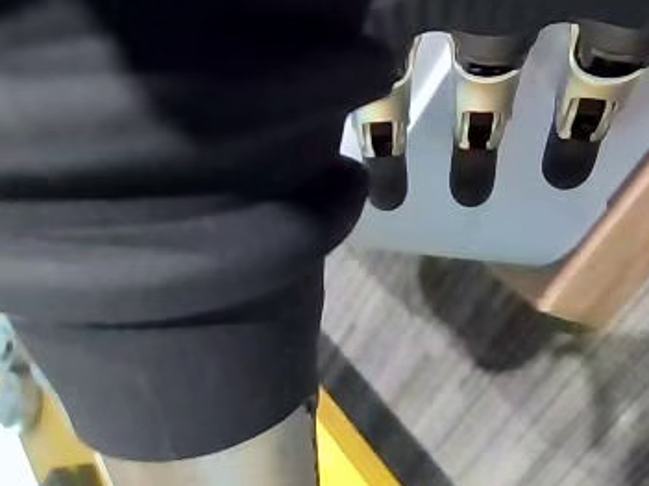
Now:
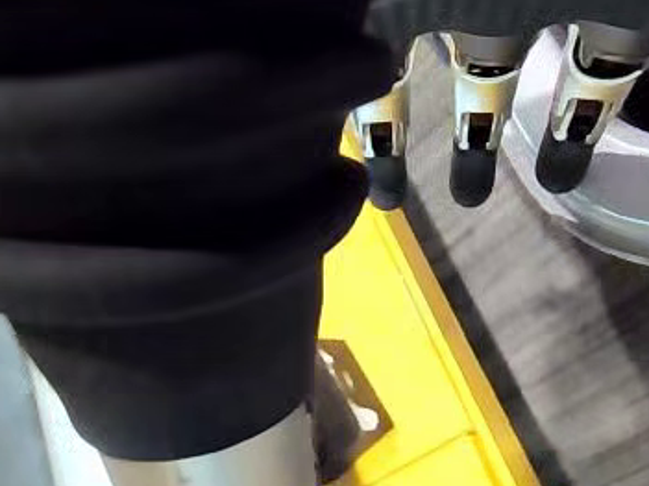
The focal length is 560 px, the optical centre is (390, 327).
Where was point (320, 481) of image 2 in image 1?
out of view
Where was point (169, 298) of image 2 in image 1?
on the gripper
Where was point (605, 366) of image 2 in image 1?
[493, 411]
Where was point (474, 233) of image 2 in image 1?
[361, 327]
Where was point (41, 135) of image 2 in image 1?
on the gripper
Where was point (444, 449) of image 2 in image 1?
out of view
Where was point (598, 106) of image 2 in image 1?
on the gripper
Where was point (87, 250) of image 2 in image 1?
on the gripper
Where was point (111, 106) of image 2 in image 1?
on the gripper
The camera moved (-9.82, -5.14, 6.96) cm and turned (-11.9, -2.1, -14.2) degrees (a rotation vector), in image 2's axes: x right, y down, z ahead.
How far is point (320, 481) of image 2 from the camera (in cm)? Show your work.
In image 1: out of view, so can't triangulate
Depth ≈ 50.2 cm
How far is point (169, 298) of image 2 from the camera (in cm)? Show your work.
In image 1: it moves with the camera, so can't triangulate
Depth ≈ 4.7 cm
